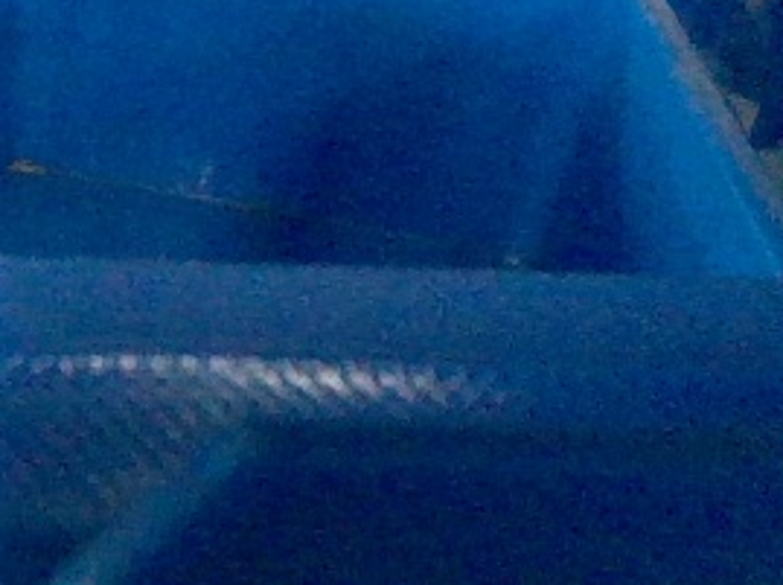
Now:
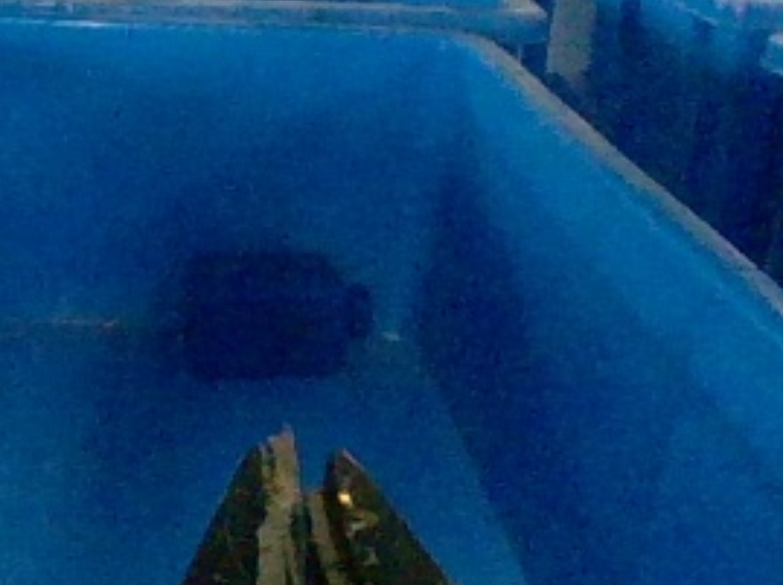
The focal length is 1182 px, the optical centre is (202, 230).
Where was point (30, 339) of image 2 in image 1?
[171, 211]
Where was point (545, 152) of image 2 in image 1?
[683, 133]
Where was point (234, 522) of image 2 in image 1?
on the gripper
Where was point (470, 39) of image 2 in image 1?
out of view
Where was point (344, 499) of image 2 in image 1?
on the gripper
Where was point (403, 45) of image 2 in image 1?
out of view
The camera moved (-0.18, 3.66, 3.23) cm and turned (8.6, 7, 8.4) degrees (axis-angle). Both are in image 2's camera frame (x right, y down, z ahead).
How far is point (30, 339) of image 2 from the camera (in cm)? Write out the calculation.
Same point in image 1: (171, 211)
Lens distortion: small
With the camera's turn undone = (171, 211) rotated by (-8.6, -7, -8.4) degrees = (35, 405)
Parallax in y = 405 − 339 = 66 px
Pixels from centre = 405 − 230 = 175 px
Depth = (focal length × move down − pixels from centre × move ahead) ÷ parallax = (1182 × 3.66 − 175 × 3.23) ÷ 66 = (4326.12 − 565.25) ÷ 66 = 3760.87 ÷ 66 = 57.0 cm
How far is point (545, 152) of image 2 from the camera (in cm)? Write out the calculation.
Same point in image 1: (683, 133)
Lens distortion: small
With the camera's turn undone = (683, 133) rotated by (-8.6, -7, -8.4) degrees = (515, 255)
Parallax in y = 255 − 152 = 103 px
Pixels from centre = 255 − 230 = 25 px
Depth = (focal length × move down − pixels from centre × move ahead) ÷ parallax = (1182 × 3.66 − 25 × 3.23) ÷ 103 = (4326.12 − 80.75) ÷ 103 = 4245.37 ÷ 103 = 41.2 cm
